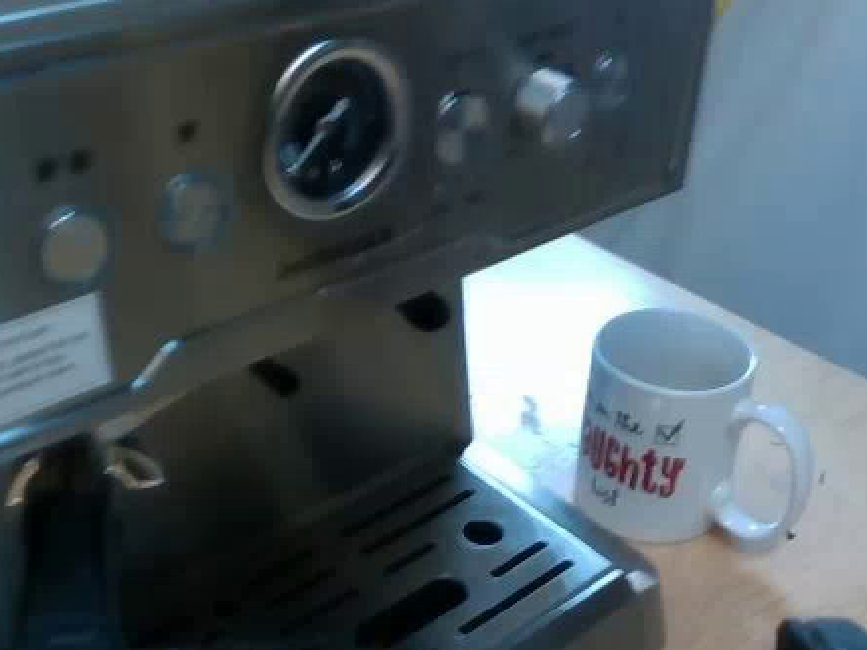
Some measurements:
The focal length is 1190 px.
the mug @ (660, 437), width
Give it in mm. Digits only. 108
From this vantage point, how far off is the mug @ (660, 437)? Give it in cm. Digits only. 56.7
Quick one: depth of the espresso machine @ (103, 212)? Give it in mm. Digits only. 265
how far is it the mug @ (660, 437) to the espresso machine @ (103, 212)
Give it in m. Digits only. 0.352
